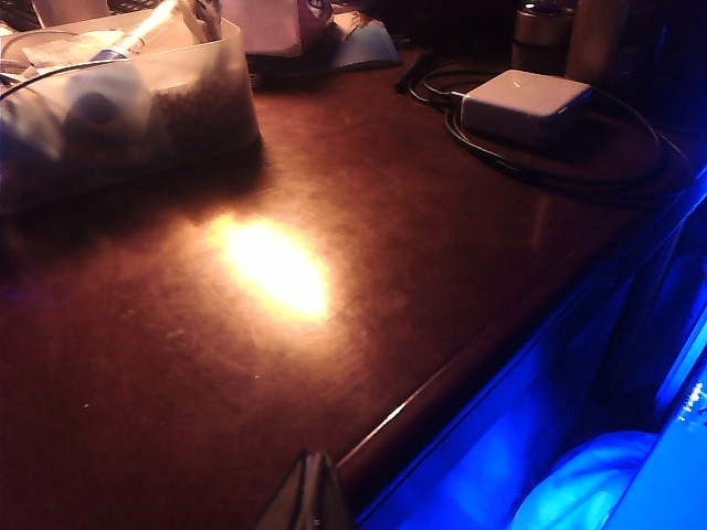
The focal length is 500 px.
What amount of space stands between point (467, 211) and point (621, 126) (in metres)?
0.183

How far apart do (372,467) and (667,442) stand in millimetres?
209

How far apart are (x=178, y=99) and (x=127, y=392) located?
236 mm

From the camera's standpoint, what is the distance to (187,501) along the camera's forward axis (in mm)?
188

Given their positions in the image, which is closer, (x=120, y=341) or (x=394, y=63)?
(x=120, y=341)

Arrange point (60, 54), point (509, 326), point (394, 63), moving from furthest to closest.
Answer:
1. point (394, 63)
2. point (60, 54)
3. point (509, 326)

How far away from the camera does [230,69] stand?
0.389 m

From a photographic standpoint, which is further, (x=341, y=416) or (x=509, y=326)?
(x=509, y=326)

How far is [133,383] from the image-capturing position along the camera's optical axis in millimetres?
233

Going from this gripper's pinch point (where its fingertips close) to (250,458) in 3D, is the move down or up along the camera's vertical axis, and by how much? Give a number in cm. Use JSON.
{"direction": "down", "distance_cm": 4.0}

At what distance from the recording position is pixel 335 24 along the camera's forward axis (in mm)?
614

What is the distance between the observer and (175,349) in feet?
0.813

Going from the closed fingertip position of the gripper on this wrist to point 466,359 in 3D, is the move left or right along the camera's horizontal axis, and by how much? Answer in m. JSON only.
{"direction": "right", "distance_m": 0.059}

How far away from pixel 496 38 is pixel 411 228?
0.392 m

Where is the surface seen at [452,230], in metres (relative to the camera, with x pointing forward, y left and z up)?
(0.315, -0.058, 0.021)

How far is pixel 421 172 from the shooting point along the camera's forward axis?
0.374 meters

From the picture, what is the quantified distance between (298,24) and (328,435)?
0.455 m

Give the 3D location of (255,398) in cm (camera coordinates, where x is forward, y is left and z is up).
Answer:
(22.3, 4.6, -6.0)

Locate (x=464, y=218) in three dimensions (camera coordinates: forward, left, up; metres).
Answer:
(0.326, -0.068, 0.029)

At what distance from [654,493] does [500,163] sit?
9.01 inches

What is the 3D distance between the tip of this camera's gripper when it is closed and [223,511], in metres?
0.111

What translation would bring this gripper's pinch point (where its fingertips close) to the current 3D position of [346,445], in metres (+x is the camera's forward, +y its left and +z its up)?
(0.106, -0.003, -0.036)

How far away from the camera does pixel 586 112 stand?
1.384 feet

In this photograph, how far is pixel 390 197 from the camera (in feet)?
1.146

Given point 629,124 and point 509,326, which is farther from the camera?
point 629,124

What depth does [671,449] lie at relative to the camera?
29.8cm

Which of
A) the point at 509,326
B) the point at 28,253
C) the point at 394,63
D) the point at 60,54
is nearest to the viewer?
the point at 509,326
